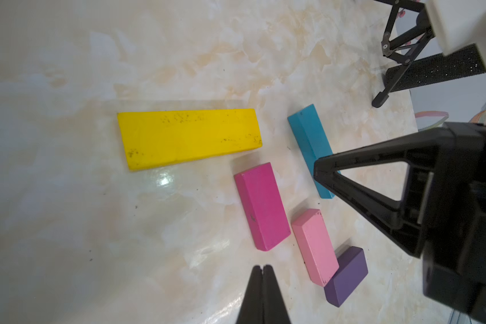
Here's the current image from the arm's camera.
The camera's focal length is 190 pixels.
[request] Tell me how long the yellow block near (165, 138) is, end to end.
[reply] 3.4 in
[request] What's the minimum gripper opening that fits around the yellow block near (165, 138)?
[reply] 1.1 in
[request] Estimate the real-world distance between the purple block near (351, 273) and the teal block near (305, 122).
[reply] 6.1 in
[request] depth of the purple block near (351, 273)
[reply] 7.9 in
